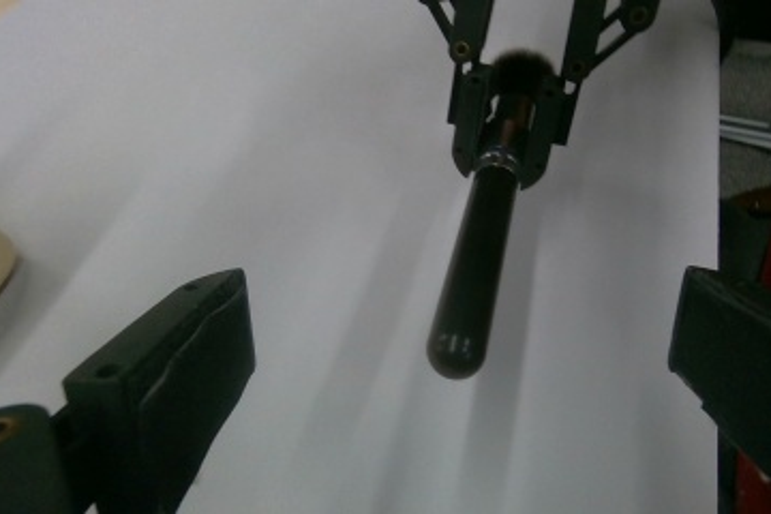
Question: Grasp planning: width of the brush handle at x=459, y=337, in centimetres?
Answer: 1.4

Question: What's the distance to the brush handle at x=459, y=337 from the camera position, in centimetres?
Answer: 12.1

